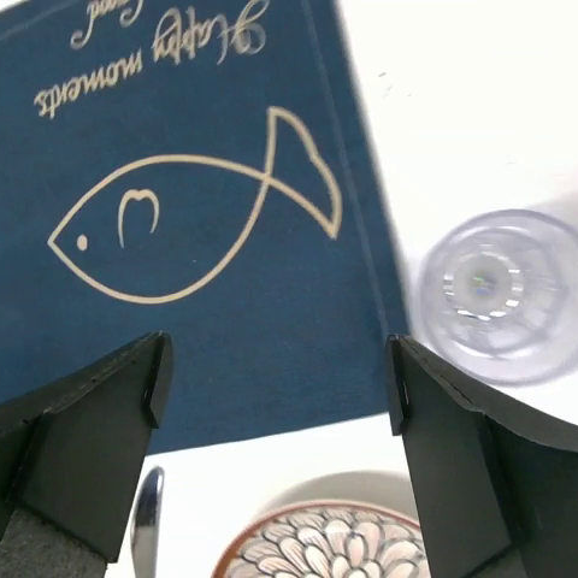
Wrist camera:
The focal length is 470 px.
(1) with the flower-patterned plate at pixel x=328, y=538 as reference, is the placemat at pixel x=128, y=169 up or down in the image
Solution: Up.
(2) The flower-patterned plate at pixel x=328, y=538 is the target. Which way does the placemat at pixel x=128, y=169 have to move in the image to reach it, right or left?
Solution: Right.
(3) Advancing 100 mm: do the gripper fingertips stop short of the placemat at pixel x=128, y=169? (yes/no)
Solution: Yes.
